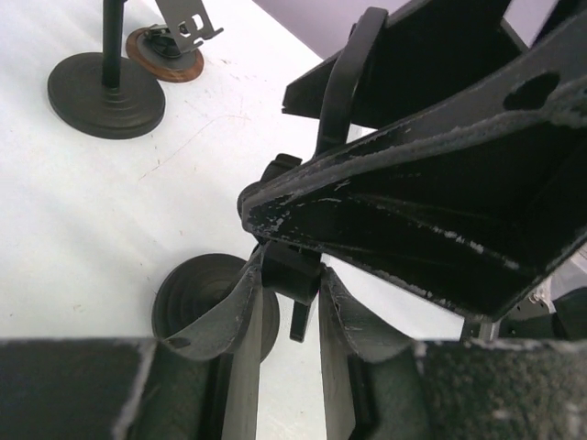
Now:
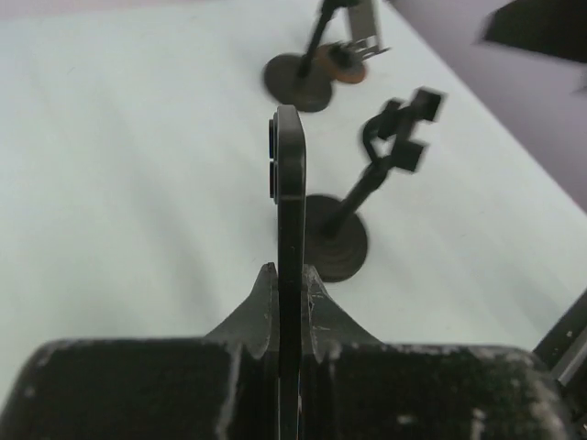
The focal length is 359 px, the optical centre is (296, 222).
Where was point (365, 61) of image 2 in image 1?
[199, 48]
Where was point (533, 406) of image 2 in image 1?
on the gripper
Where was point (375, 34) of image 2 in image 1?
[198, 12]
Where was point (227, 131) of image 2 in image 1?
[5, 200]
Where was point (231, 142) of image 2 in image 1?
[16, 217]
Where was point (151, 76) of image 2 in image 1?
out of view
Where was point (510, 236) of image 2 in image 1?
hidden
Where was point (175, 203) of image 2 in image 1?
out of view
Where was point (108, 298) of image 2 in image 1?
out of view
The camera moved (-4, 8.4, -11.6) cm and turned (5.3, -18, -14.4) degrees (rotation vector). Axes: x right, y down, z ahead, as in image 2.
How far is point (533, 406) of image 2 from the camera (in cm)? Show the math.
Match in image 1: it moves with the camera, so can't triangulate
Estimated depth ≈ 3.1 cm
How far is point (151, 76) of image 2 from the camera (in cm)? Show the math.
Match in image 1: out of view, so can't triangulate
Estimated depth ≈ 47.7 cm
